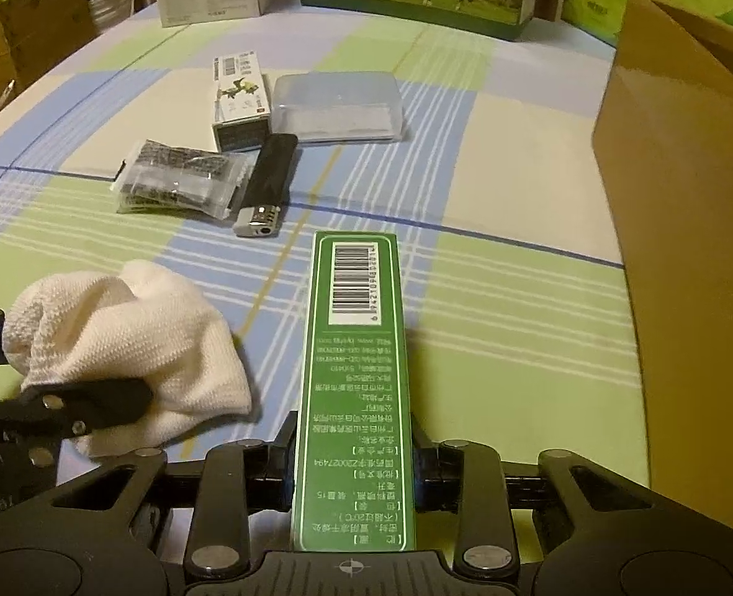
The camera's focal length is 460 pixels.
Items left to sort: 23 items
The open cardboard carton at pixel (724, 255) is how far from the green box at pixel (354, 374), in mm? Approximately 136 millimetres.
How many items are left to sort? There are 23 items left to sort.
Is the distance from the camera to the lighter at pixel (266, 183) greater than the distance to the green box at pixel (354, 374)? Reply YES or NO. YES
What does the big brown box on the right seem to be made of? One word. Cardboard
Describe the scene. A black gripper holds a slim green box over a table covered with a checked cloth. A crumpled cream cloth item is on the left, with a lighter, a clear packet, a small white box and a translucent plastic case further back. A brown cardboard box stands on the right.
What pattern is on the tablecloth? It has a plaid pattern of green, blue, cream and pale purple blocks with thin lines.
